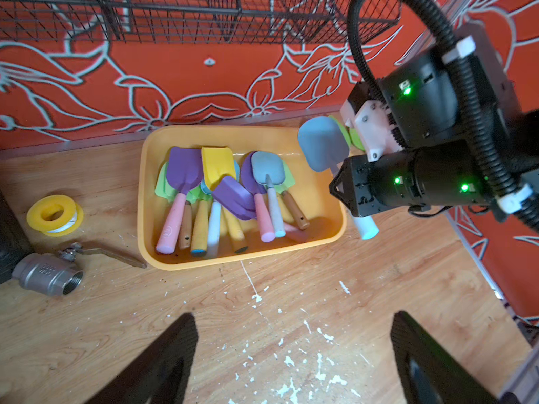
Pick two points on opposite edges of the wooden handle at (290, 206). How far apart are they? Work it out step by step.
True span ≈ 9.1 cm
Edge pixels: (282, 192), (305, 228)
Span in the image = √((305 - 282)² + (228 - 192)²) = 43 px
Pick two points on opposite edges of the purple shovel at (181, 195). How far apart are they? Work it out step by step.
True span ≈ 18.9 cm
Edge pixels: (174, 250), (188, 148)
Span in the image = √((188 - 174)² + (250 - 148)²) = 103 px
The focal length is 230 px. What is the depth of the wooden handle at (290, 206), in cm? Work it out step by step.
Depth = focal length · true span / span in the image = 230 · 9.1 / 43 = 48.7 cm
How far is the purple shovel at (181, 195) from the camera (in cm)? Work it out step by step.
Depth = focal length · true span / span in the image = 230 · 18.9 / 103 = 42.2 cm
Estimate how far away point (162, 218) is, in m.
0.398
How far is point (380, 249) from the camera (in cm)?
52.3
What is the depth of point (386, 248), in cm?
52.8
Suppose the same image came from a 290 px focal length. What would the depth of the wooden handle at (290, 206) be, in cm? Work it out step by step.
Depth = focal length · true span / span in the image = 290 · 9.1 / 43 = 61.4 cm
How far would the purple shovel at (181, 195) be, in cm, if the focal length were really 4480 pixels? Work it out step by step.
Depth = focal length · true span / span in the image = 4480 · 18.9 / 103 = 822.1 cm
